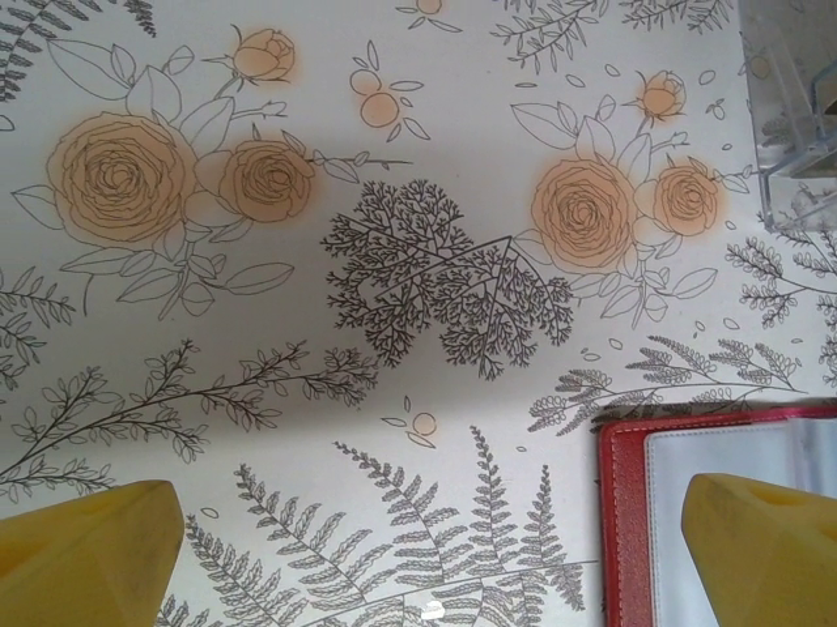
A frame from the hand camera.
> would 8 centimeters of forward travel leave the gripper short of the red card holder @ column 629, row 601
1) No
2) Yes
1
> If I wanted my jaws lined up with the red card holder, how far would I slide sideways?
1) left: 6.6 centimeters
2) right: 6.6 centimeters
2
> how much up/down does the arm need to go, in the tool frame, to face the red card holder straight on
1) down: 8.5 centimeters
2) up: 8.5 centimeters
1
